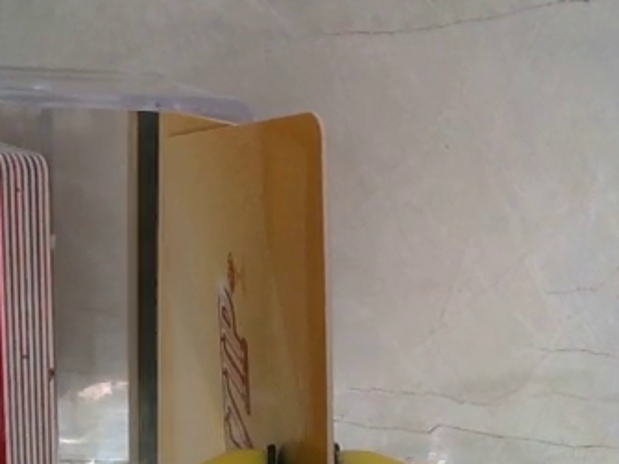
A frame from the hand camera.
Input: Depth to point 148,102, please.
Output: 171 mm
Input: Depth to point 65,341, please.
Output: 184 mm
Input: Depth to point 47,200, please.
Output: 117 mm
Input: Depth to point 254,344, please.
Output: 100 mm
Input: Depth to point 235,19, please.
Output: 168 mm
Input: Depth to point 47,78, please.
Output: 169 mm
